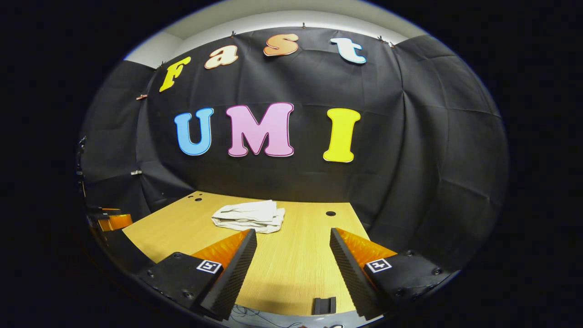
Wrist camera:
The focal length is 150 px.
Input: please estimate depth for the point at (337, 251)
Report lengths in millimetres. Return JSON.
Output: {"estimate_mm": 111}
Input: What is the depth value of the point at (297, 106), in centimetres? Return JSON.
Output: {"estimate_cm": 67.7}
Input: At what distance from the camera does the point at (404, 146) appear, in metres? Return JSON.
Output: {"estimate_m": 0.633}
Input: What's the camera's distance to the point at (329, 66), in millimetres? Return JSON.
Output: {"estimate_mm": 587}
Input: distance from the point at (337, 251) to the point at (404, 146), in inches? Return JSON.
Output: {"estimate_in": 32.1}
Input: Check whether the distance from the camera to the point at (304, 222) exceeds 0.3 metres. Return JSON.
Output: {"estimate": true}
